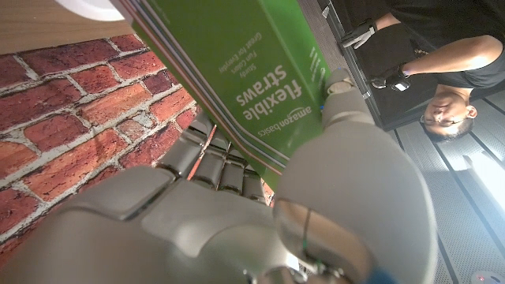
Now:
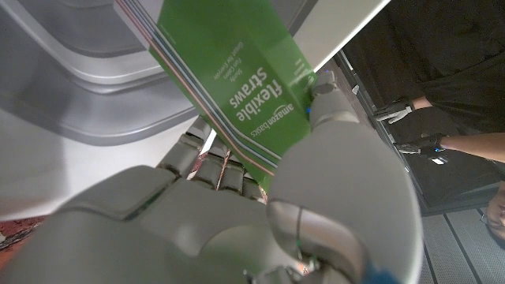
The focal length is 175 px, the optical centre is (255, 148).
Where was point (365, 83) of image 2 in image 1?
[334, 2]
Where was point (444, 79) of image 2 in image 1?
out of view
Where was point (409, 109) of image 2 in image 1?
[372, 30]
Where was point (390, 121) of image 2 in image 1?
[355, 46]
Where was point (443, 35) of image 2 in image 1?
out of view
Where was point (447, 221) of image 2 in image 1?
[396, 134]
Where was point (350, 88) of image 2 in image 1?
[320, 10]
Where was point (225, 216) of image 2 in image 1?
moved
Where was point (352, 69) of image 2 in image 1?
out of view
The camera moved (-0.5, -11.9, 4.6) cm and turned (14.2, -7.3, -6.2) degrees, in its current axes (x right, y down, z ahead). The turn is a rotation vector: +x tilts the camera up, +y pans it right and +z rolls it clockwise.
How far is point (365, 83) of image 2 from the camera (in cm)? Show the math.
In image 1: (334, 2)
Lens distortion: small, but non-square pixels can throw off triangulation
Depth ≈ 140.9 cm
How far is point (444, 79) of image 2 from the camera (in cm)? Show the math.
In image 1: out of view, so can't triangulate
Depth ≈ 65.0 cm
